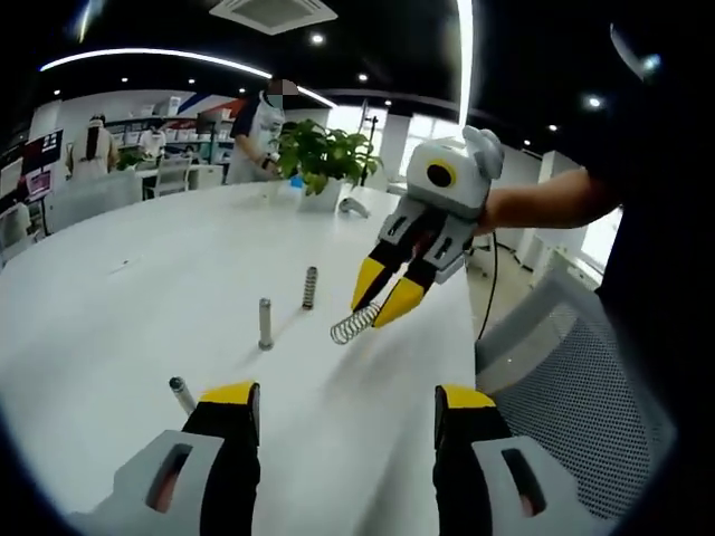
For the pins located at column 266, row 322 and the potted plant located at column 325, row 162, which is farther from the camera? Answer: the potted plant
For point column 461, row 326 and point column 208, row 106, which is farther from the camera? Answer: point column 208, row 106
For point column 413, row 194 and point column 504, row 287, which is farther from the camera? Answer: point column 504, row 287
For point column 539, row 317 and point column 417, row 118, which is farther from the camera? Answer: point column 417, row 118
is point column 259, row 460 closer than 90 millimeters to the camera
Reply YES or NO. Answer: NO
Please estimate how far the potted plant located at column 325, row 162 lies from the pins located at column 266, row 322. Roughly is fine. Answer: 660 millimeters
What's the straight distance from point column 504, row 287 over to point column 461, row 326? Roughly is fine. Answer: 3081 millimeters
